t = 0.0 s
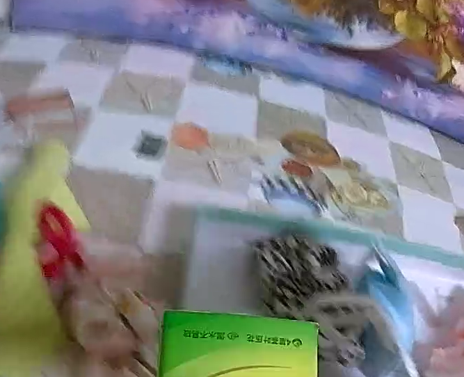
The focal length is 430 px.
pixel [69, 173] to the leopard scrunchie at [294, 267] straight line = 7 in.
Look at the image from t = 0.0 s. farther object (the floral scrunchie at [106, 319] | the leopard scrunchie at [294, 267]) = The leopard scrunchie.
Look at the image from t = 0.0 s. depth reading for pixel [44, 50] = 15 in.
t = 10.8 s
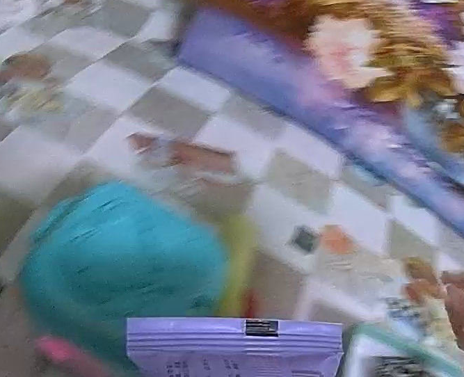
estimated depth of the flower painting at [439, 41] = 15 in.
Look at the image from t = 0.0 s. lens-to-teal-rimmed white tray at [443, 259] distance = 12 in.
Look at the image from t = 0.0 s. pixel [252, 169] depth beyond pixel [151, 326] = 5 in.
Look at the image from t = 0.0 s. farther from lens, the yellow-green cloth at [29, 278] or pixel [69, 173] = Pixel [69, 173].
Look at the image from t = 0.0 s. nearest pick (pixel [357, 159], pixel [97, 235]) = Pixel [97, 235].
